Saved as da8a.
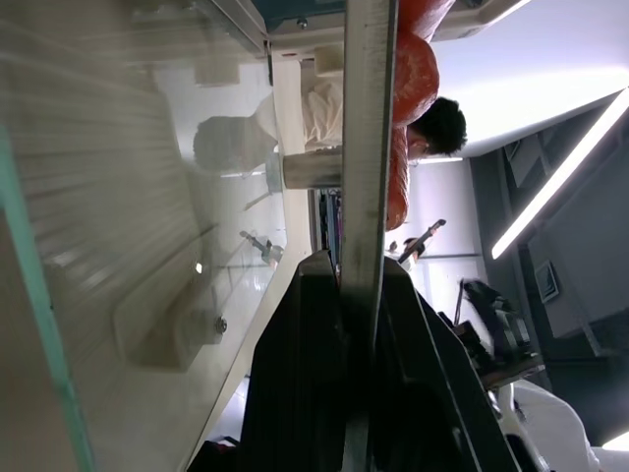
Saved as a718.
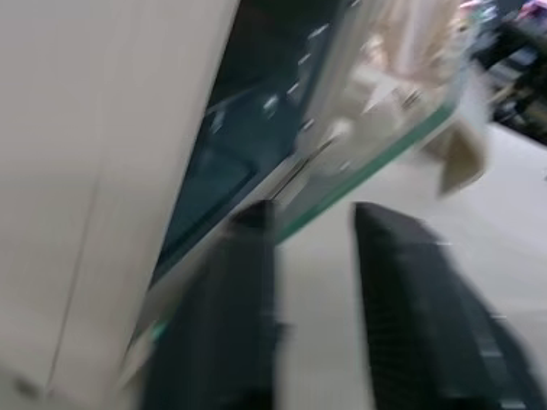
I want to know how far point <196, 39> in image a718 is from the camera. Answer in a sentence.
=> Point <196, 39> in image a718 sits about 4.9 in away.
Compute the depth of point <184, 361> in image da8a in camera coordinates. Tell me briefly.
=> Somewhere near 5.1 in.
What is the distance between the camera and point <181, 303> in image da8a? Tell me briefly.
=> 5.1 in from the camera.
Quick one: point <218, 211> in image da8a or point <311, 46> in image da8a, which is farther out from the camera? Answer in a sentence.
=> I think point <311, 46> in image da8a.
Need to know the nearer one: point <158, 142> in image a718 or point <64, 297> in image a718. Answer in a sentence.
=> It's point <158, 142> in image a718.
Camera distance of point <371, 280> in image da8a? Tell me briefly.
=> Roughly 2.5 in.
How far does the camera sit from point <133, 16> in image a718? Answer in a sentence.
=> Point <133, 16> in image a718 sits about 4.9 in away.
